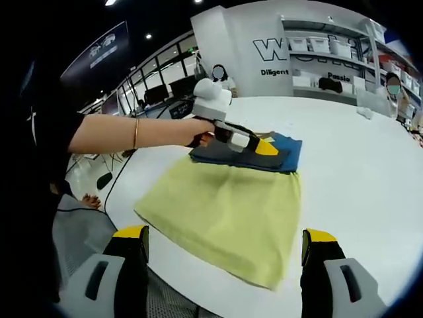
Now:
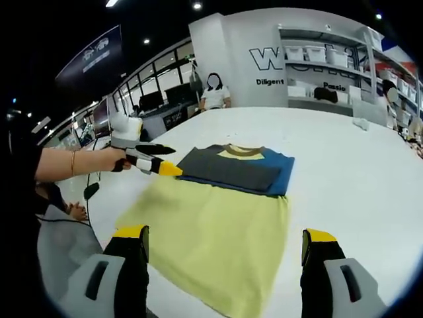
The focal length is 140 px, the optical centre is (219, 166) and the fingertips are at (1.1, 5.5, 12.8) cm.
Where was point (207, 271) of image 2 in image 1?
[229, 241]
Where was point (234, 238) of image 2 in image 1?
[253, 210]
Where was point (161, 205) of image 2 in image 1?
[181, 184]
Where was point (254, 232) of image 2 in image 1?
[270, 204]
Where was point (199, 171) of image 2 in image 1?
[215, 153]
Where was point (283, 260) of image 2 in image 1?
[298, 230]
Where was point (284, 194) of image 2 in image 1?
[295, 171]
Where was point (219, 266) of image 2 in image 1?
[240, 236]
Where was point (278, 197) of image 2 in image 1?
[290, 173]
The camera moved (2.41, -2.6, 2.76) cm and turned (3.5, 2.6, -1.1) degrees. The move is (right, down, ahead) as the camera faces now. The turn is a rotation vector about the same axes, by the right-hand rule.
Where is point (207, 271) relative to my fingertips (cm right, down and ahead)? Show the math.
Same point in image 1: (229, 241)
Lens distortion: too large to triangulate
Depth ≈ 16.3 cm
Right of the camera ≈ -1.8 cm
Down from the camera ≈ 15.5 cm
From the fingertips = (right, down, depth) − fingertips = (-1.8, 15.5, 16.3) − (1.1, 5.5, 12.8) = (-2.9, 10.0, 3.5) cm
If I closed now, would that point be between the fingertips? no
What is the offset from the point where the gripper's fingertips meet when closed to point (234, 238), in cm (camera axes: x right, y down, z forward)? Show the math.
Same point in image 1: (253, 210)
Lens distortion: too large to triangulate
Depth ≈ 20.8 cm
Right of the camera ≈ 2.6 cm
Down from the camera ≈ 11.9 cm
From the fingertips = (right, down, depth) − fingertips = (2.6, 11.9, 20.8) − (1.1, 5.5, 12.8) = (1.5, 6.4, 8.0) cm
If I closed now, would that point be between the fingertips? no
